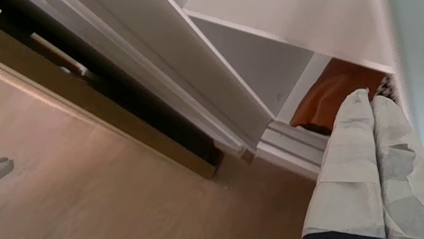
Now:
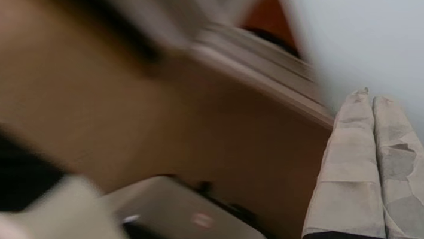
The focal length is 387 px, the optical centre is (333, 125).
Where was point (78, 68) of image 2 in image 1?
[149, 176]
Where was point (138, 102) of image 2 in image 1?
[203, 204]
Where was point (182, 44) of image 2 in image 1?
[241, 145]
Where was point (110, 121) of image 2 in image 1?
[179, 225]
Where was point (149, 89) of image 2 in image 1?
[213, 190]
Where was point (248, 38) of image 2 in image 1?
[302, 133]
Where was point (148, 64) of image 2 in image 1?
[210, 167]
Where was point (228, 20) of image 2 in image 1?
[282, 117]
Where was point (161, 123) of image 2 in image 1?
[225, 223]
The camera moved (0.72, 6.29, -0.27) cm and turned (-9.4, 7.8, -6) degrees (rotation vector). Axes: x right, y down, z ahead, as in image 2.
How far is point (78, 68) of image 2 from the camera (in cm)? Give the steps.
In image 1: (149, 176)
Lens distortion: small
Without the rotation = (149, 176) rotated by (9.4, -7.8, 6) degrees = (79, 90)
Shift in y = 90 - 68 = 22 px
Pixels from centre = 90 - 125 = -35 px
Depth = (focal length × move down - pixels from centre × move ahead) / shift = (387 × 6.29 - (-35) × (-0.27)) / 22 = (2434.23 - 9.45) / 22 = 2424.78 / 22 = 110.2 cm
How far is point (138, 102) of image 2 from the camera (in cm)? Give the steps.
In image 1: (203, 204)
Lens distortion: small
Without the rotation = (203, 204) rotated by (9.4, -7.8, 6) degrees = (139, 125)
Shift in y = 125 - 102 = 23 px
Pixels from centre = 125 - 125 = 0 px
Depth = (focal length × move down - pixels from centre × move ahead) / shift = (387 × 6.29 - 0 × (-0.27)) / 23 = (2434.23 - 0) / 23 = 2434.23 / 23 = 105.8 cm
